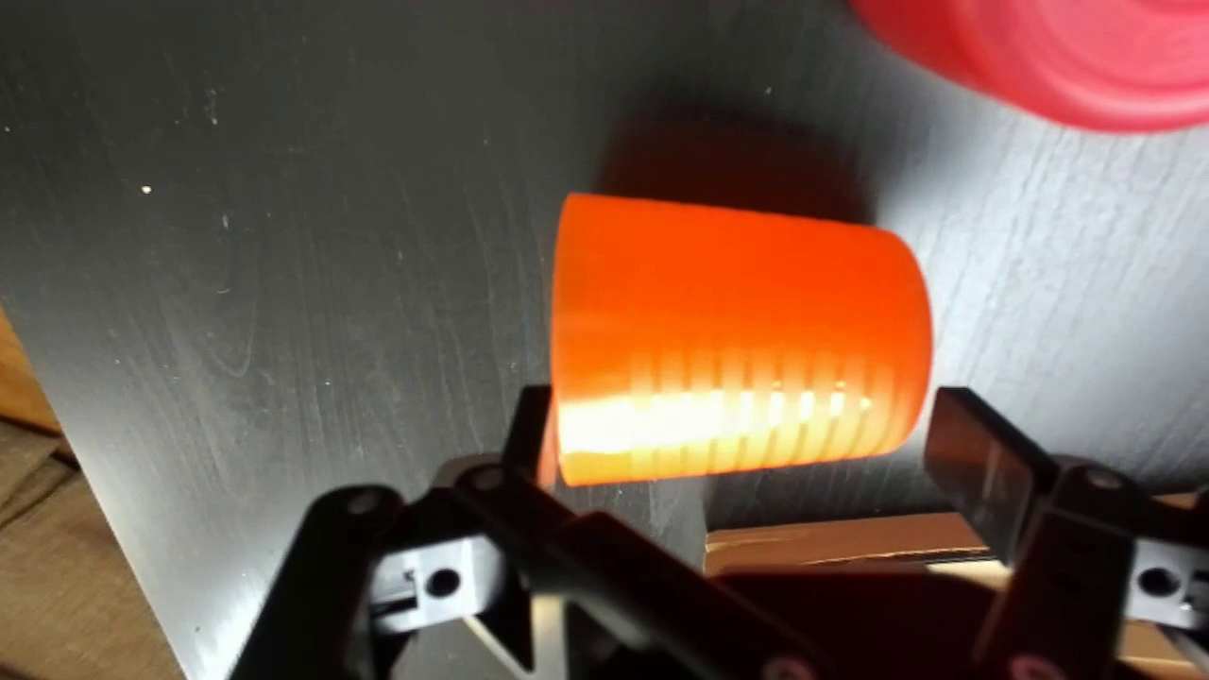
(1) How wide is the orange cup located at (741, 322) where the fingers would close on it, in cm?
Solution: Looks like 8.5 centimetres.
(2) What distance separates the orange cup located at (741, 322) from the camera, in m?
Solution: I'd estimate 0.143 metres.
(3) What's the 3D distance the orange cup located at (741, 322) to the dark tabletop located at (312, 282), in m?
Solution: They're about 0.167 metres apart.
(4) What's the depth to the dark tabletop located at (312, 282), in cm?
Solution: I'd estimate 24.4 centimetres.
